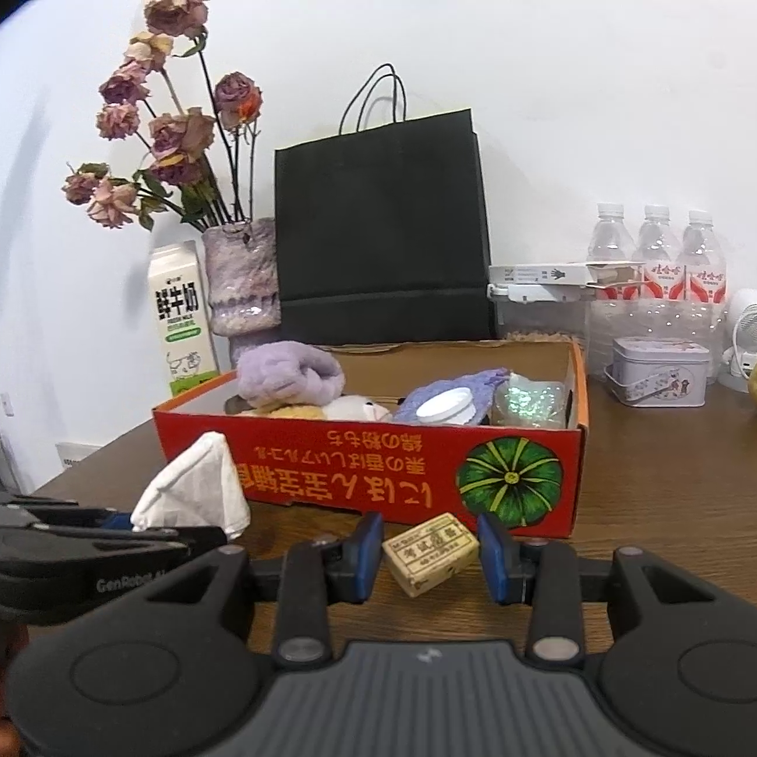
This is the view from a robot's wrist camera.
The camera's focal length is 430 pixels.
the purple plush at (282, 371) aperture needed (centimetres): 4.7
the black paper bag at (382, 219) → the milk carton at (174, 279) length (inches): 11.2
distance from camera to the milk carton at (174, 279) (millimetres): 472
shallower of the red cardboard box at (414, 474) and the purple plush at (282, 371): red cardboard box
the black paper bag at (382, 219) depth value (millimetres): 437
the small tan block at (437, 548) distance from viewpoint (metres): 0.137
